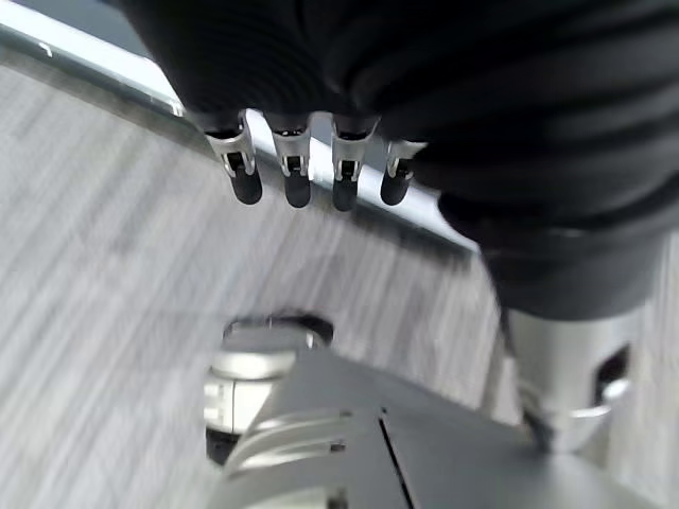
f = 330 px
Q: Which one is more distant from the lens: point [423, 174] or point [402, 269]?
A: Comparing point [402, 269] and point [423, 174], the more distant object is point [402, 269].
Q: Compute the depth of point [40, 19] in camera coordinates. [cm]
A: The estimated depth of point [40, 19] from the camera is 50.7 cm.
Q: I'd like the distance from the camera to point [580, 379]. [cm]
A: The camera sees point [580, 379] at a depth of 9.3 cm.
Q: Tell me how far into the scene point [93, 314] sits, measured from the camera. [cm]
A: From the look of it, point [93, 314] is 55.6 cm from the camera.
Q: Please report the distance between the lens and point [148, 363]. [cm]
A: Point [148, 363] is at a depth of 55.4 cm.
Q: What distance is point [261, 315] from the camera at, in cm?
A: The distance between the lens and point [261, 315] is 60.7 cm.
